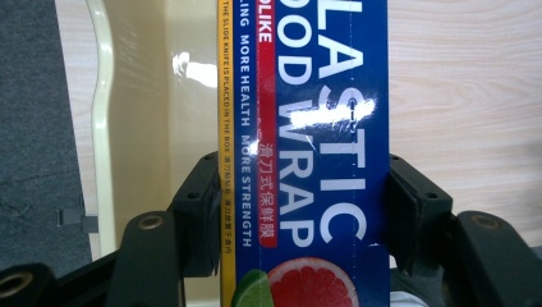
Q1. The point at x=442, y=35 to the point at x=159, y=170, how far (centimetres)?
A1. 39.8 cm

Q2. Straight-line distance, the point at x=96, y=291 to the point at x=90, y=256 (centimetres)?
A2. 112.7 cm

Q3. At what distance from the camera does the point at x=442, y=35 appear (centimetres)?
A3. 37.1 cm

